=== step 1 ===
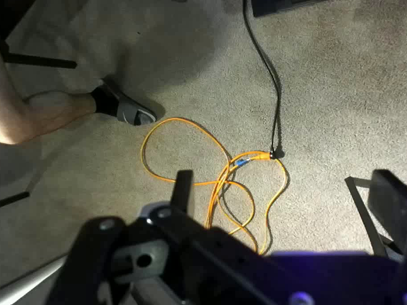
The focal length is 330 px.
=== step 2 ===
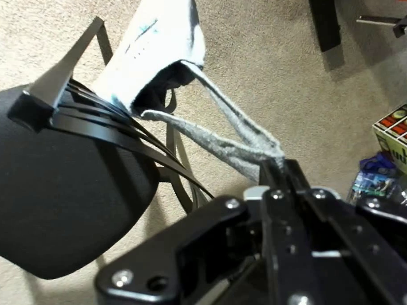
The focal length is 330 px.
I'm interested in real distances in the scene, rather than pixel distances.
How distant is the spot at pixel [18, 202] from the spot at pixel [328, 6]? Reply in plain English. The distance is about 43.2 inches.
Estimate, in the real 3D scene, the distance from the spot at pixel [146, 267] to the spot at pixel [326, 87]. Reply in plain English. I get 53.7 inches.
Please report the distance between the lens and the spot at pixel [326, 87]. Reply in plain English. I'd estimate 51.7 inches.
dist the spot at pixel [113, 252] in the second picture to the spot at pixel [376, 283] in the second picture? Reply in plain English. roughly 60.1 inches
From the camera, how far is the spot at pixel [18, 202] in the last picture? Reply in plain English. Its depth is about 28.8 inches.
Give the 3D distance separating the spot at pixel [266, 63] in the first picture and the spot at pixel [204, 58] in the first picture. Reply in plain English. 9.7 inches or so.
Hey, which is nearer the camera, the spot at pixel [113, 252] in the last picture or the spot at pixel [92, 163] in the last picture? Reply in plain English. The spot at pixel [92, 163] in the last picture is nearer the lens.
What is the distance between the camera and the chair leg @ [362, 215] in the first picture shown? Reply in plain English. About 38.1 inches.
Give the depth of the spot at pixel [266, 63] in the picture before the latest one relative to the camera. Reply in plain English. 48.3 inches or so.
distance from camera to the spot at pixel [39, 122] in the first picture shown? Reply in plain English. About 41.1 inches.
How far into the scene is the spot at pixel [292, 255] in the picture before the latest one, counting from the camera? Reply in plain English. It's roughly 3.7 inches from the lens.
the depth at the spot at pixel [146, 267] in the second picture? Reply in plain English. It's about 3.5 inches away.
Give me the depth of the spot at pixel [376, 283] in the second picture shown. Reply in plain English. That's 2.9 inches.
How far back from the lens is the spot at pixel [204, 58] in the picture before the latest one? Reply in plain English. Its depth is about 50.9 inches.
